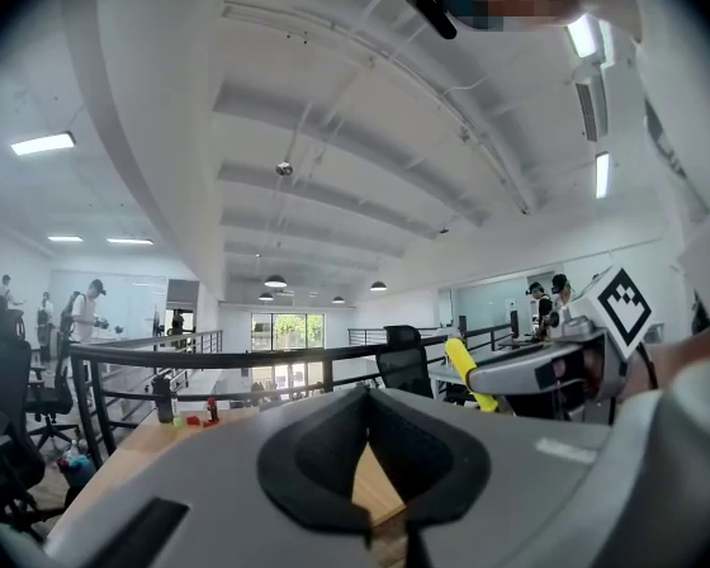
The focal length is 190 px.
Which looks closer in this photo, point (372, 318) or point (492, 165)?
point (492, 165)

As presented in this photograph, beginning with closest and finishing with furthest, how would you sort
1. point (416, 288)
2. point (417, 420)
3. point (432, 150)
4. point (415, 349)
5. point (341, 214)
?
point (417, 420)
point (415, 349)
point (432, 150)
point (341, 214)
point (416, 288)

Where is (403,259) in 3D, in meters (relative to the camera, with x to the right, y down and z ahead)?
(1.632, -0.838, 6.274)

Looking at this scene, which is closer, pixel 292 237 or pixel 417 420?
pixel 417 420

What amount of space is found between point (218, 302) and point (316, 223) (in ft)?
14.251

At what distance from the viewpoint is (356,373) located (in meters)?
5.706

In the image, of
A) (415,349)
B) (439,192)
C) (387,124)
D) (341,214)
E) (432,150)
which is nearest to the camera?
(415,349)

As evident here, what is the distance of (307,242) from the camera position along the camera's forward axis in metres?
5.576

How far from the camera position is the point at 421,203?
4.161 metres

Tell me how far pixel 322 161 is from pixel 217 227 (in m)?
2.942

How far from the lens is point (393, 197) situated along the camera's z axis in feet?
13.061

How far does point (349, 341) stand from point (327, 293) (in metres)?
1.803

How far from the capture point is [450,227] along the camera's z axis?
496.3cm

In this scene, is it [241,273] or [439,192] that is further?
[241,273]

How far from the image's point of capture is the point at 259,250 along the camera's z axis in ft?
17.982

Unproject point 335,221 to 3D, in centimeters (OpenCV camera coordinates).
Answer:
(-51.0, -163.0, 483.5)

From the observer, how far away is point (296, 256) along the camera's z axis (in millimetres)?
5795

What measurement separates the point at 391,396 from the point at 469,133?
2.965 m

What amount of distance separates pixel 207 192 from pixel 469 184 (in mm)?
4926

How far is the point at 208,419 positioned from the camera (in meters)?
0.599

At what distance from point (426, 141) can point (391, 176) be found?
101.1 centimetres

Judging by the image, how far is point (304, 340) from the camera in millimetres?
5921

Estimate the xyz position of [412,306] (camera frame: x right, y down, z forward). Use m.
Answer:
(1.769, 0.676, 5.683)
